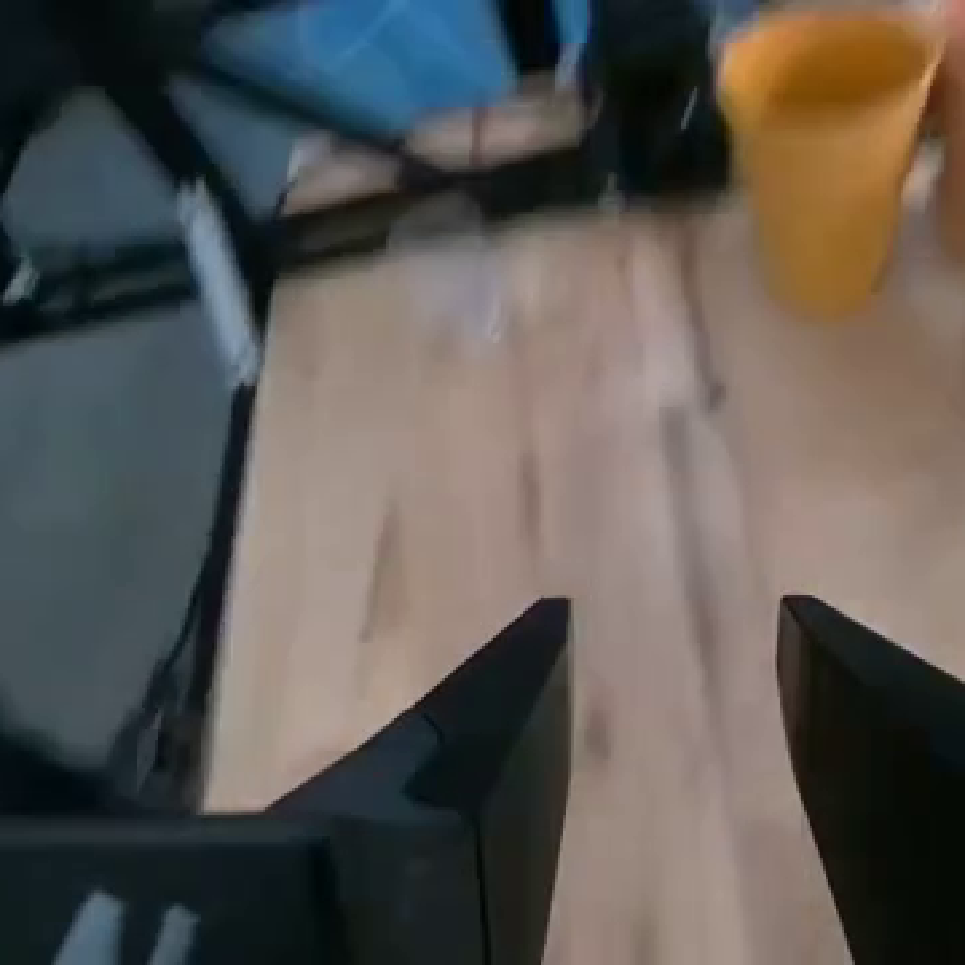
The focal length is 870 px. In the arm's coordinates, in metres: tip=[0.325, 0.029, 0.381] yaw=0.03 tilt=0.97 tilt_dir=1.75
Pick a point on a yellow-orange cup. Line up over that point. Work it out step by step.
Yellow-orange cup: pixel (821, 68)
Spot straight below the gripper: (800, 956)
Gap right in the image ≈ 0.057 m
Gap up in the image ≈ 0.308 m
Image right, in the arm's axes = (cos(yaw), sin(yaw)) = (cos(0.03), sin(0.03)) = (1.000, 0.030)
Image up, in the arm's axes = (-sin(yaw), cos(yaw)) = (-0.030, 1.000)
Move = gap right × image right + gap up × image up = 0.057 × (1.000, 0.030) + 0.308 × (-0.030, 1.000) = (0.048, 0.310) m
Target = tip + move = (0.325, 0.029) + (0.048, 0.310) = (0.373, 0.339) m
Length of the move = √(0.048² + 0.310²) = 0.314 m
Lined up already (within 0.02 m)? 0.314 ≥ 0.02, so no
